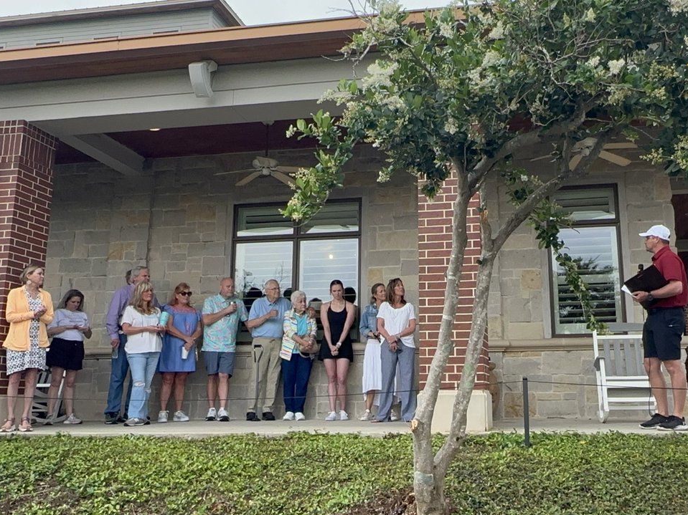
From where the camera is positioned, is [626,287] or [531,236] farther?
[531,236]

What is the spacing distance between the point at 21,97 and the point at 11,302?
7.89ft

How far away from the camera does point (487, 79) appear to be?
441cm

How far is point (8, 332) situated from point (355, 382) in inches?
157

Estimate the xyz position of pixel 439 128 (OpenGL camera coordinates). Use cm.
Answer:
(56, 76, -452)

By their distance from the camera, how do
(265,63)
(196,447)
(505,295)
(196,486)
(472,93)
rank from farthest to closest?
1. (505,295)
2. (265,63)
3. (196,447)
4. (196,486)
5. (472,93)

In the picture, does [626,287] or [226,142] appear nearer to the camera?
[626,287]

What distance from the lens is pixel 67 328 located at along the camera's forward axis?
28.9 feet

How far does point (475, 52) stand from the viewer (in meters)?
4.53

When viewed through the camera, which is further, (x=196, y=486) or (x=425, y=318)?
(x=425, y=318)

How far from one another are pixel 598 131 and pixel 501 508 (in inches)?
98.7

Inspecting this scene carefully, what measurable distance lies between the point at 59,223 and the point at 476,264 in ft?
21.7

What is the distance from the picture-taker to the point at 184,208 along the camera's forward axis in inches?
430

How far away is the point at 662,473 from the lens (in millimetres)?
5258

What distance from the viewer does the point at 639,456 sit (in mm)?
5580

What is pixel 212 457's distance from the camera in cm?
613

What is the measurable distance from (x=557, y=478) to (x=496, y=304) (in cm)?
462

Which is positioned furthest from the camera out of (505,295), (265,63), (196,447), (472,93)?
(505,295)

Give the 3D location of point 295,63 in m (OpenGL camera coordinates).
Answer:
(-0.50, 2.01, -8.04)

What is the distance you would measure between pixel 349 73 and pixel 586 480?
4675mm

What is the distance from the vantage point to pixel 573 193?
33.2 ft

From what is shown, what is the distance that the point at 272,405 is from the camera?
31.7 ft

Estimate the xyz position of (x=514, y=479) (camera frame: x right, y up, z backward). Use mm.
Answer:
(1156, -1512, -5228)
